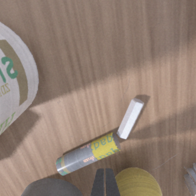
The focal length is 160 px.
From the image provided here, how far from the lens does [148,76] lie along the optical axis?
10.3 cm

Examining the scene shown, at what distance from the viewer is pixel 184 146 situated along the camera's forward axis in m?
0.124

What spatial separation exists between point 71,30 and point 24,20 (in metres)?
0.027

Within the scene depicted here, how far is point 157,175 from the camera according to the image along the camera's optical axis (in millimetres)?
138

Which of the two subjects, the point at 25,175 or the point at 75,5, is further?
the point at 25,175

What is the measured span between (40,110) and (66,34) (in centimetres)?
5.6

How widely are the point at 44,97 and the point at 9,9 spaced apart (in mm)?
55

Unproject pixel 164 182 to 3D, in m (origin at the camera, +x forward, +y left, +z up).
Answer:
(0.140, -0.061, -0.077)

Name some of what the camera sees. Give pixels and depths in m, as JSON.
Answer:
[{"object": "battery", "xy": [88, 154], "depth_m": 0.113}, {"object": "ball", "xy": [137, 183], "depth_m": 0.107}]

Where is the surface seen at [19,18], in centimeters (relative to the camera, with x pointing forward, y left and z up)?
(9.2, 4.5, 4.6)

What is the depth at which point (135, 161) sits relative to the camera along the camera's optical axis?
13.1cm

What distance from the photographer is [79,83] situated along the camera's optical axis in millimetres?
106

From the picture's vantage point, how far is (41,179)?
142 millimetres

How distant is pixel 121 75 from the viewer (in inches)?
4.05

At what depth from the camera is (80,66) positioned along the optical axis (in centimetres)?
10.2

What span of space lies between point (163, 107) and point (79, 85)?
2.46 inches

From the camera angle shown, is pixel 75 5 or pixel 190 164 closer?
pixel 75 5

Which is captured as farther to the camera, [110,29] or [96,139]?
[96,139]
